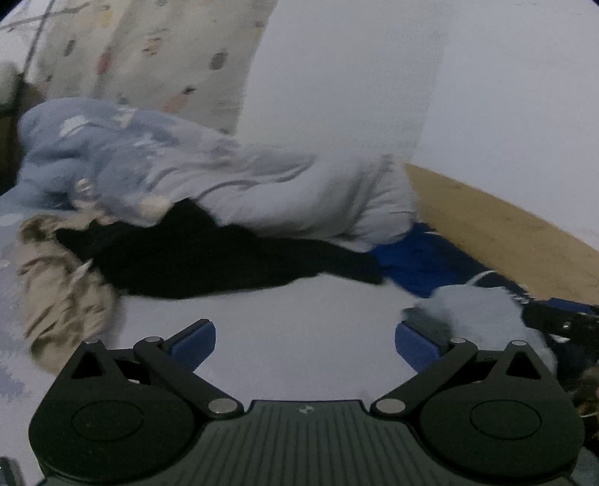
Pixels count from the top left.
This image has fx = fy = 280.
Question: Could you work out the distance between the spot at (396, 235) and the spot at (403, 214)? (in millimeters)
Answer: 79

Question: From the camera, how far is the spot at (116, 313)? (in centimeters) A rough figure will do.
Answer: 36

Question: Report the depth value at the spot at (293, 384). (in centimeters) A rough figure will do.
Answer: 35

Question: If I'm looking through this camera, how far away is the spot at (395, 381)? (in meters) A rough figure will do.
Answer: 0.40

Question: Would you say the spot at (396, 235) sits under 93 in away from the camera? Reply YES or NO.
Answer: YES

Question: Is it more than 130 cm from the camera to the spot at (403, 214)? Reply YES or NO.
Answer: NO

